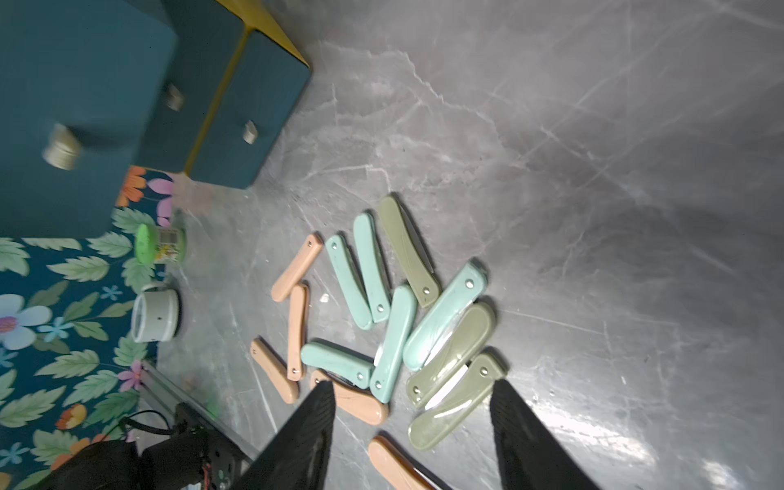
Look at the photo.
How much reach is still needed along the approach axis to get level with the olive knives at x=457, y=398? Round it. Approx. 8 cm
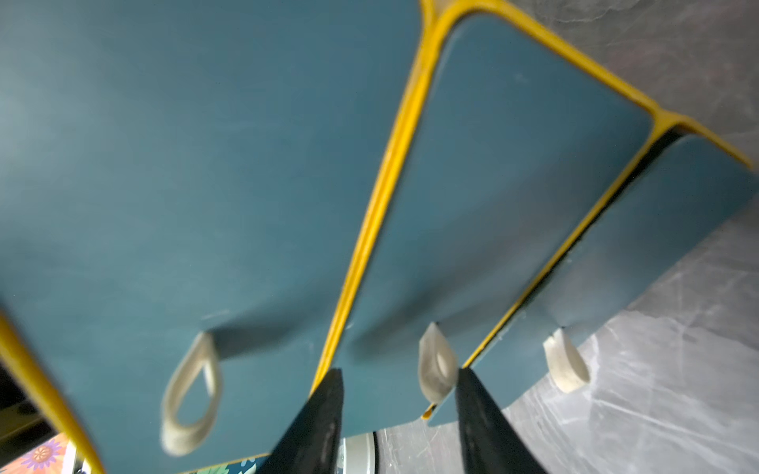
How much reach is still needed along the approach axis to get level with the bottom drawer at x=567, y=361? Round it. Approx. 2 cm
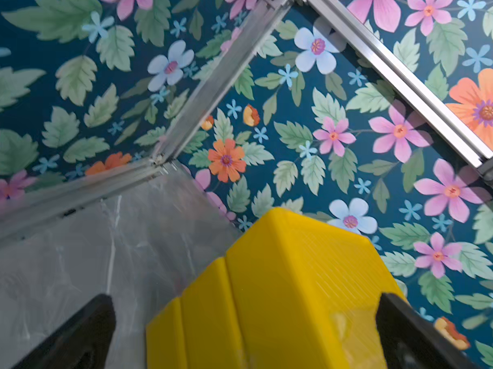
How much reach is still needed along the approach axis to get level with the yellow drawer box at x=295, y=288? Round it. Approx. 8 cm
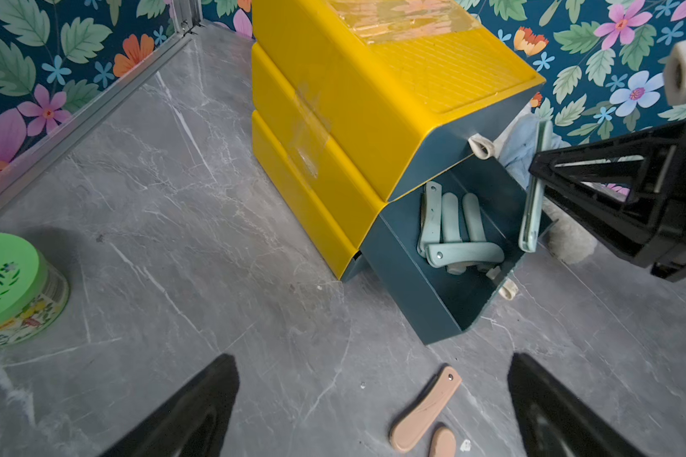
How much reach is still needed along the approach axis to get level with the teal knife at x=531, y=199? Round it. Approx. 14 cm
